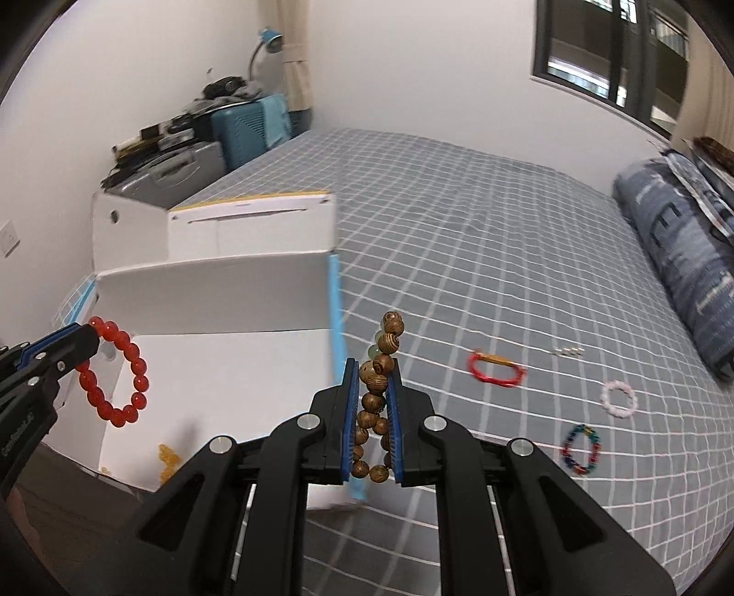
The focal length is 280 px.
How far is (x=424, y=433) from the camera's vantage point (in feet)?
0.23

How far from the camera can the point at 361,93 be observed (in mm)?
1006

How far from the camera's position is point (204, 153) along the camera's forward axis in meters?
0.77

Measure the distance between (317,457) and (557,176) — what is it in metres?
1.21

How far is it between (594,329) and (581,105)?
37.43 inches

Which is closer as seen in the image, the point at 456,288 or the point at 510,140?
the point at 456,288

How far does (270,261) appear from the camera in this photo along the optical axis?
0.28 m

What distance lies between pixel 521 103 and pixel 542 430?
1.12 metres

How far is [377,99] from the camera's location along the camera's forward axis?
1003 mm

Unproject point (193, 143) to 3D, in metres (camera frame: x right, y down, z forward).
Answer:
(-0.676, -0.578, 0.775)

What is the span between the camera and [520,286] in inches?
18.27

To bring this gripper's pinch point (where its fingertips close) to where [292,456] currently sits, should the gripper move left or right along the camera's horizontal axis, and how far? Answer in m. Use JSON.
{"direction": "left", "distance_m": 0.021}

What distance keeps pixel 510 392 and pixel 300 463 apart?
308mm

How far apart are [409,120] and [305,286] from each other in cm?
105.6

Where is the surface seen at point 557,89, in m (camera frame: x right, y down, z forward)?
(0.702, -0.803, 0.686)

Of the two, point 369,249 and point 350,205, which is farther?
point 350,205

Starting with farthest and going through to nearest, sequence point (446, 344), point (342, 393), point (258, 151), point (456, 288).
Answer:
1. point (258, 151)
2. point (456, 288)
3. point (446, 344)
4. point (342, 393)

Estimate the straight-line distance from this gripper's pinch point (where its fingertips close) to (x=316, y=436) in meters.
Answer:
0.06

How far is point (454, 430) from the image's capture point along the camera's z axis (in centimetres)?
7.1

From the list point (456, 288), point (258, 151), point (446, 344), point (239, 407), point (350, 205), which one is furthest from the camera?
point (258, 151)

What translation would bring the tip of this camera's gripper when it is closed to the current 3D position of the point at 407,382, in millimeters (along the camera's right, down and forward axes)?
(36, 59, 179)

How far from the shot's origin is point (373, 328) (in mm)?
368

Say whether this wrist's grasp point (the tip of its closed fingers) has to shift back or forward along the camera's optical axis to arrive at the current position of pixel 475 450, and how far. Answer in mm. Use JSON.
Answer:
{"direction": "back", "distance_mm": 67}

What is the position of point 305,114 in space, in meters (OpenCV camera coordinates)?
(-0.340, -0.903, 1.145)

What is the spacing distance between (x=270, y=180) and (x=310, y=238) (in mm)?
450

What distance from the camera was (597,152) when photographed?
2.497ft
